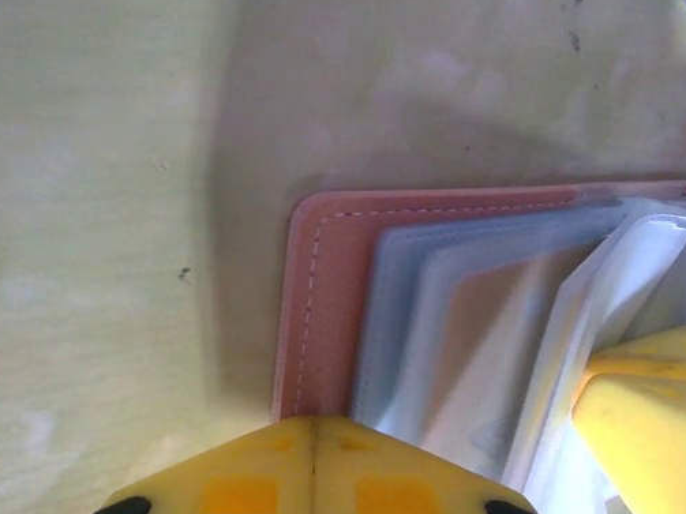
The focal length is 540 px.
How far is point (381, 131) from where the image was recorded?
0.267 ft

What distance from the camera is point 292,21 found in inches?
2.65

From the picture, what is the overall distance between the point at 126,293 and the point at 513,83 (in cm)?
7.1

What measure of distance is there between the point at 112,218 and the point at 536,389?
0.099m

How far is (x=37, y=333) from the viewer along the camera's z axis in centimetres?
6.5

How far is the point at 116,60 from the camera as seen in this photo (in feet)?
0.191

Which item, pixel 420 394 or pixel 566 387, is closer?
pixel 420 394

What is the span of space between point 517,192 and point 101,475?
0.085 metres

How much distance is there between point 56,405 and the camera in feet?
0.230

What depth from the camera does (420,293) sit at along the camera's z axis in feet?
0.302

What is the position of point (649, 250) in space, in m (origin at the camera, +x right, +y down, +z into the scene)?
(0.070, -0.002, 0.126)

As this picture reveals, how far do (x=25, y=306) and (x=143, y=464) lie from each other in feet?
0.108

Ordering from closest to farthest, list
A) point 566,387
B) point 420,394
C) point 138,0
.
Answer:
point 138,0, point 420,394, point 566,387

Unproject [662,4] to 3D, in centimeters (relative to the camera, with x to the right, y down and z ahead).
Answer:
(6.1, -4.9, 10.5)

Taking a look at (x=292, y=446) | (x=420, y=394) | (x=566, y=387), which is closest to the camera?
(x=292, y=446)

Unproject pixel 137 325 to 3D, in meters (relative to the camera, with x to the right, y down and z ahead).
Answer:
(-0.028, 0.009, 0.072)

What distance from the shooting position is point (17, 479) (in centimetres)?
7.1

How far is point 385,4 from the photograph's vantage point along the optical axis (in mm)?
74

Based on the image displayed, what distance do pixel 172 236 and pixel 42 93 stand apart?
0.076ft

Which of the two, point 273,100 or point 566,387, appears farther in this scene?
point 566,387

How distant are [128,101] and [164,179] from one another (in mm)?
10

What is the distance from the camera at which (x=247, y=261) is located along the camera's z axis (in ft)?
0.254
